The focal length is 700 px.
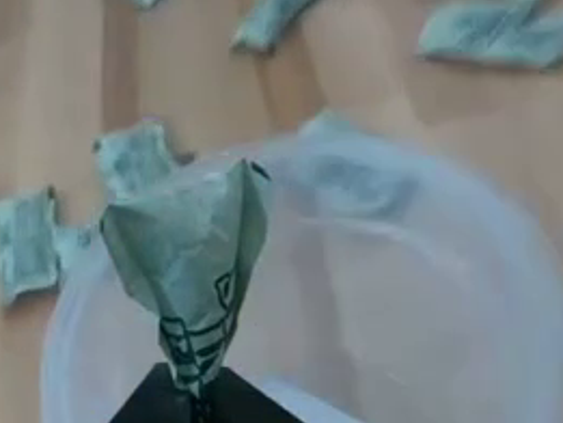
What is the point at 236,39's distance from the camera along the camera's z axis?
1.113 feet

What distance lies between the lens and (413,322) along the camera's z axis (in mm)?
234

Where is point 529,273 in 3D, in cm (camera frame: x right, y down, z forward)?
(7.5, 2.0, 23.8)

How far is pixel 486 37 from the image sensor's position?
0.982ft

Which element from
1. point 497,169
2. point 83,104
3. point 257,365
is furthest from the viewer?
point 83,104

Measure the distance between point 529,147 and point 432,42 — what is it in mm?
65

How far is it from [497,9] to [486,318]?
136mm

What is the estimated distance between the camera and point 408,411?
0.216 m

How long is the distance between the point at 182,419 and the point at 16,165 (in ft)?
0.881

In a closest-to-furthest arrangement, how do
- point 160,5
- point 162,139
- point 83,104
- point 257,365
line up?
point 257,365 → point 162,139 → point 83,104 → point 160,5

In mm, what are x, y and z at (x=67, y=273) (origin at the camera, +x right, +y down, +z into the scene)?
(-86, 24, 271)

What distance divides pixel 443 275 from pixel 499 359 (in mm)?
34

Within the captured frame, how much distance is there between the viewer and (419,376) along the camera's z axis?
0.729 feet

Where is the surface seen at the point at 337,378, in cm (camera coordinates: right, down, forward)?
(1.7, 5.3, 22.5)

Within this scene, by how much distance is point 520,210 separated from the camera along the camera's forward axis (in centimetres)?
25.3

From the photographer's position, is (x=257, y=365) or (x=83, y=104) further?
(x=83, y=104)

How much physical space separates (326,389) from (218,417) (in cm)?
14.2

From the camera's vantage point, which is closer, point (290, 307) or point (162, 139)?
point (290, 307)

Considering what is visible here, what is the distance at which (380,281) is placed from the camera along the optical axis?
0.245 meters

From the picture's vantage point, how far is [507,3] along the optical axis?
30.8 cm

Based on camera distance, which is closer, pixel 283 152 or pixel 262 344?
pixel 262 344

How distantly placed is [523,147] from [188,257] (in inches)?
7.76

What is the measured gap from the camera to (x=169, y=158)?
300 mm
